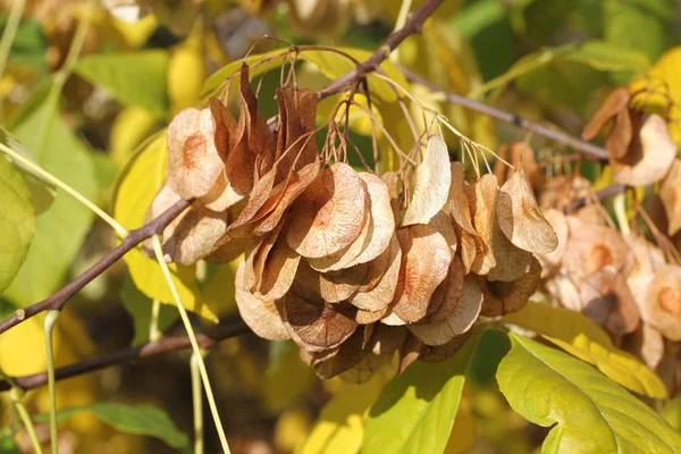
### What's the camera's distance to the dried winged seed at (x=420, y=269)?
242 mm.

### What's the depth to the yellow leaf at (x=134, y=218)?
296 mm.

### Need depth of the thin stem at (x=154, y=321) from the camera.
305 mm.

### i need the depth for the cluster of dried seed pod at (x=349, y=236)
234 mm.

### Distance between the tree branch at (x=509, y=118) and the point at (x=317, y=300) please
112 mm.

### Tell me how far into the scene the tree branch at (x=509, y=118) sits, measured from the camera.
336 mm.

